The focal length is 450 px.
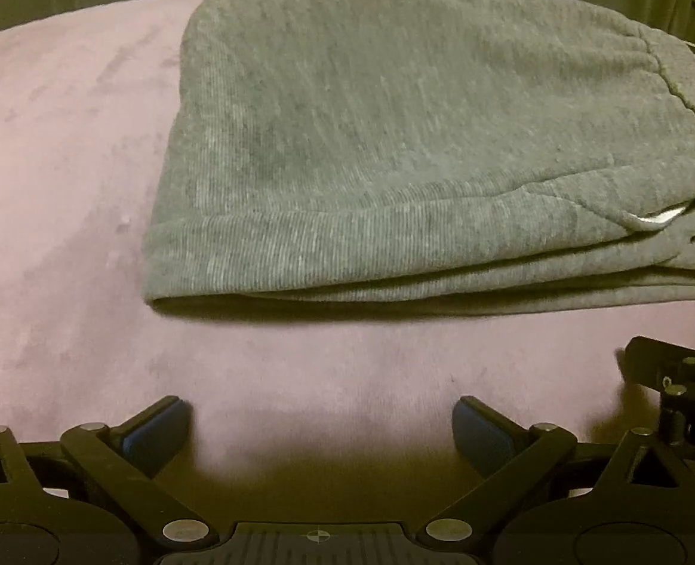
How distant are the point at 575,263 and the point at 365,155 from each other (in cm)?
10.0

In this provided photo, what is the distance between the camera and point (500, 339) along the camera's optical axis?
7.36 inches

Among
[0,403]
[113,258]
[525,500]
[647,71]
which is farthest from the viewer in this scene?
[647,71]

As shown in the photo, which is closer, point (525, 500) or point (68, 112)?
point (525, 500)

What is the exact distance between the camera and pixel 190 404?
0.524 feet

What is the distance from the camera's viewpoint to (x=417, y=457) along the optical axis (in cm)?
15.6

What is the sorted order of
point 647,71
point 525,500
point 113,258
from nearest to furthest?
point 525,500 < point 113,258 < point 647,71

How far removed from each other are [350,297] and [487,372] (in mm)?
68

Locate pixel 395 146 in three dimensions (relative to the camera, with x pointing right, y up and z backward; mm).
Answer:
(22, 62, -196)

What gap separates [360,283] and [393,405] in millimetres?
49

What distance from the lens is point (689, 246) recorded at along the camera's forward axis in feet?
0.606

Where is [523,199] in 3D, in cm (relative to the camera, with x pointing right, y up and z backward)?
(6.6, 3.2, -15.7)

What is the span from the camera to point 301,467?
0.496ft

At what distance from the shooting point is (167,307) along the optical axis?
18.0 cm

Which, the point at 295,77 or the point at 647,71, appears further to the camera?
the point at 647,71

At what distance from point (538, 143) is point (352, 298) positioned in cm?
11.4

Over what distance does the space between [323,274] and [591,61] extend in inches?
8.85

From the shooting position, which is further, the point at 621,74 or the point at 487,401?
the point at 621,74

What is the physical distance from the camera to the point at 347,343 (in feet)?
0.592

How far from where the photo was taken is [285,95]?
17.9 cm

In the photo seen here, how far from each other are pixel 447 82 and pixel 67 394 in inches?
9.29

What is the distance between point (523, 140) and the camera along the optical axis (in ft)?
0.631

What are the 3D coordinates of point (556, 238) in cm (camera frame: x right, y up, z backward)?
(7.8, 1.7, -15.4)
